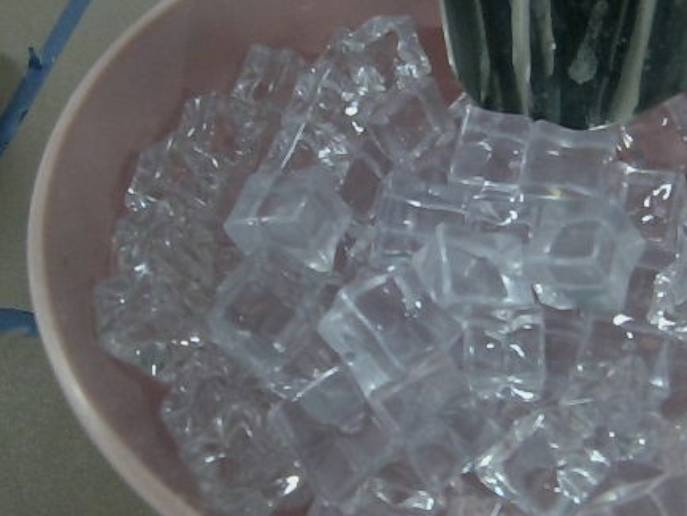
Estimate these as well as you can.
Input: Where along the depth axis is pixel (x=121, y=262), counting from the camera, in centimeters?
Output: 17.8 cm
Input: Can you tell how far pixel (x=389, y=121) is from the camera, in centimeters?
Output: 21.6 cm
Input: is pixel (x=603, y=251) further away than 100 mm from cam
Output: yes
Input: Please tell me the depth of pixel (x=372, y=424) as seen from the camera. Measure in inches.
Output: 6.7 in
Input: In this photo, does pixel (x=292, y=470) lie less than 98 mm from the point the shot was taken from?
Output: no
